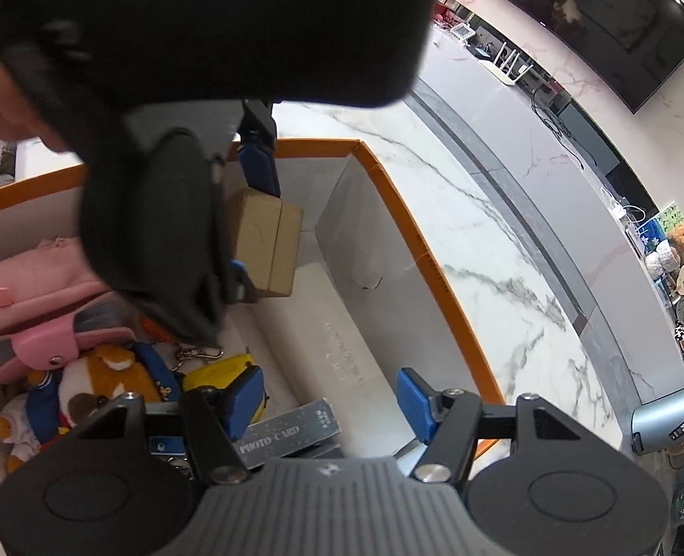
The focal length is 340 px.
Checking: how far is the long white box seen at [335, 340] from the spot at pixel [413, 181]? Use centimetres. No need to be exact. Digits only.
27
Which has the larger depth value, the spot at pixel [131, 552] or the long white box seen at [335, 340]?
long white box seen at [335, 340]
Of the two, the spot at pixel [413, 181] and the pink pouch seen at [40, 299], which is closest to the camera?
pink pouch seen at [40, 299]
How far does the spot at pixel [517, 295] lie from the point of view of this shot? Use centimetres. No need to be exact. Digits only.
41
Camera distance of the spot at pixel [485, 400]? Use centimetres. No need to be exact. Digits only.
18
Is the separation between the spot at pixel [123, 507] and the camera under 2 centimeters?
no
Farther one, the spot at pixel [445, 430] or the spot at pixel [158, 340]?
spot at pixel [158, 340]
how far away is the pink pouch seen at [40, 299] from the spot at pixel [158, 340]
Use centimetres. No need to be exact. Digits only.
9
